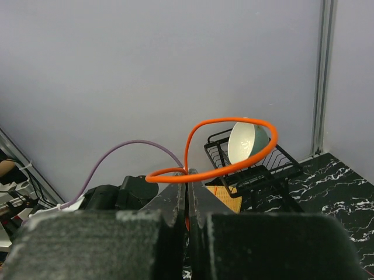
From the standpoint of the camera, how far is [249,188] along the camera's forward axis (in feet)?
1.89

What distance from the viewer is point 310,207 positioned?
2.501ft

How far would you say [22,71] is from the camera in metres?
0.59

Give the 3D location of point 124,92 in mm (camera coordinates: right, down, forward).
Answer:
(-192, -149, 680)

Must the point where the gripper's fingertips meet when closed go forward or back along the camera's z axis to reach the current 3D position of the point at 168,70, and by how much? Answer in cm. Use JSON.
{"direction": "forward", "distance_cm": 52.7}

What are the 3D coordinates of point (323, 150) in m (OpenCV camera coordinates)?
(0.567, 0.035, 0.956)

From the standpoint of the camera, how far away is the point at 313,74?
2.609 ft

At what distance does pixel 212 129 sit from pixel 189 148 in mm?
108

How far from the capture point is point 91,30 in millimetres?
579

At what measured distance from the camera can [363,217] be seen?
69.2 centimetres

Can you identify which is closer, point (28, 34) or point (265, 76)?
point (28, 34)

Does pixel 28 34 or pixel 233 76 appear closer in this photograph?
pixel 28 34

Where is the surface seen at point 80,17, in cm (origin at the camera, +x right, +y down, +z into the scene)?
(-26.9, -31.0, 55.9)

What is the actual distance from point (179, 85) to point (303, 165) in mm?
597

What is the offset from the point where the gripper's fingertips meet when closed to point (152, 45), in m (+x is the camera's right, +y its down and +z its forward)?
(-0.101, -0.288, 0.482)

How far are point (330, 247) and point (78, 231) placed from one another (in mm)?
35

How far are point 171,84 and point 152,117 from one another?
0.412 ft

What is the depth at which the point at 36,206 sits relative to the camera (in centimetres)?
72.3

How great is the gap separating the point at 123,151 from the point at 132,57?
31.3 cm

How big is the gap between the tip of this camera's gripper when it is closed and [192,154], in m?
0.70

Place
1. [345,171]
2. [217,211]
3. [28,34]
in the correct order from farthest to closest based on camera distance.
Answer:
[345,171] → [28,34] → [217,211]

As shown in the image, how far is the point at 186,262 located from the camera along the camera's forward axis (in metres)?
0.10

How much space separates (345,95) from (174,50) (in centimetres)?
57.1

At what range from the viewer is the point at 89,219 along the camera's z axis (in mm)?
34

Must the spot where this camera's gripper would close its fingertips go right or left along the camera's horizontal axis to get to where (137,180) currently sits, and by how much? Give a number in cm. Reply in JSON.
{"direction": "left", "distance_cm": 9.6}

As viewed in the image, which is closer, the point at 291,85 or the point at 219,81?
the point at 219,81

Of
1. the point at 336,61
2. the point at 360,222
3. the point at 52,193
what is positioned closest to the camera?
the point at 360,222
